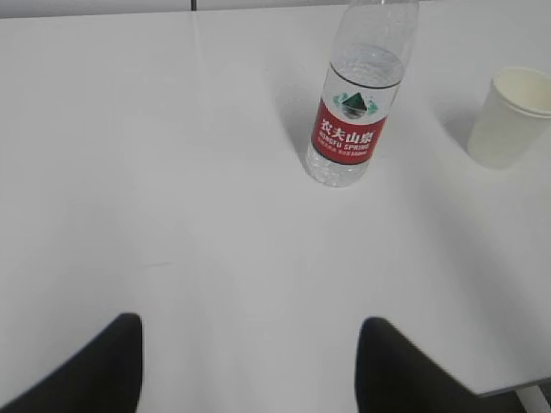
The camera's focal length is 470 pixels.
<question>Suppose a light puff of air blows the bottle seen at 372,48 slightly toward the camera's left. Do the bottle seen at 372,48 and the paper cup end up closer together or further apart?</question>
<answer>further apart</answer>
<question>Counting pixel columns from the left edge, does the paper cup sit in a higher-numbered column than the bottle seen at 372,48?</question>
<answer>yes</answer>
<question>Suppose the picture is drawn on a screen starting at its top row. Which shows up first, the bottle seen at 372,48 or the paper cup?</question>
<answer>the bottle</answer>
